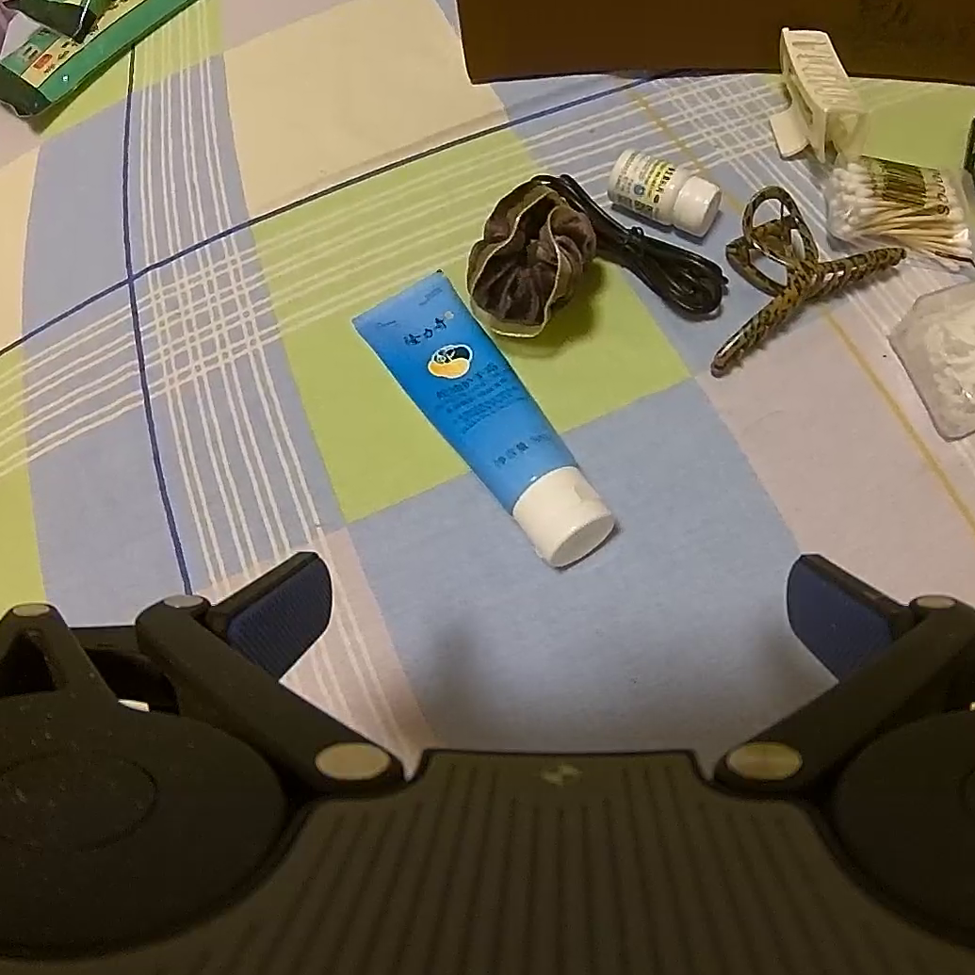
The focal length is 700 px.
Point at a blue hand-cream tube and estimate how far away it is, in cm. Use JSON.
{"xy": [423, 333], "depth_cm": 27.9}
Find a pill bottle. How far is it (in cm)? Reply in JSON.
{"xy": [654, 188], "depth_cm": 29.3}
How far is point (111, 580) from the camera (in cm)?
23.6
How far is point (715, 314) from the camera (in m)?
0.288
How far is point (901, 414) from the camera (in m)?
0.264
